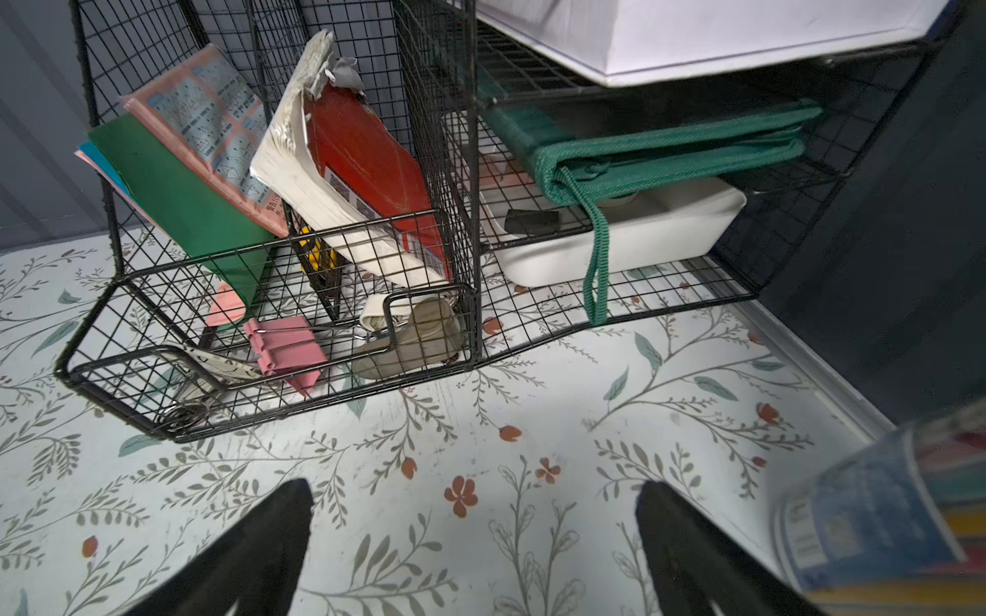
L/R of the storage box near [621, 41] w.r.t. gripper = Right
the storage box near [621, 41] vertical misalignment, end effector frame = Up by 11.0 cm
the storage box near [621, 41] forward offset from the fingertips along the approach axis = 8.8 cm
